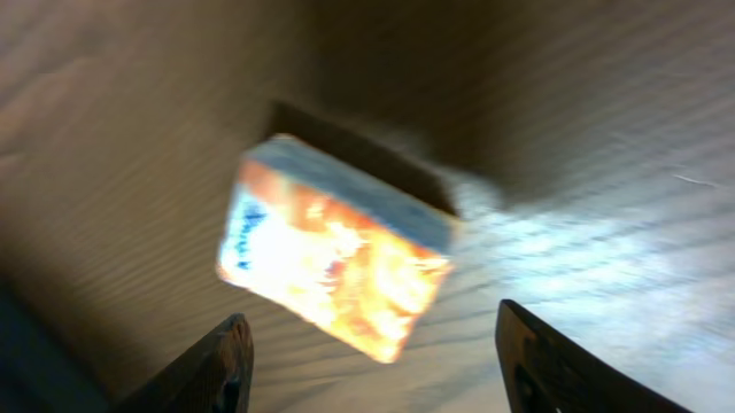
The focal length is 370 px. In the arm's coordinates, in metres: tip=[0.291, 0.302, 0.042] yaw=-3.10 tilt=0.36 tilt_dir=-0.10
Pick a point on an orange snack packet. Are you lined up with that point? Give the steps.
Orange snack packet: pixel (335, 247)
Where the gripper would land: (393, 285)
Error right in the picture ≈ -0.020 m
Error up in the picture ≈ 0.011 m
Picture right, in the arm's axes = (cos(yaw), sin(yaw)) = (cos(-3.10), sin(-3.10)) = (-0.999, -0.042)
Picture up, in the arm's axes = (-sin(yaw), cos(yaw)) = (0.042, -0.999)
Move = error right · picture right + error up · picture up = -0.020 · (-0.999, -0.042) + 0.011 · (0.042, -0.999) = (0.020, -0.010) m
New position = tip + move = (0.291, 0.302) + (0.020, -0.010) = (0.311, 0.292) m
Distance to move = √(0.020² + (-0.010)²) = 0.022 m
Lined up (within 0.02 m)? 0.022 ≥ 0.02, so no
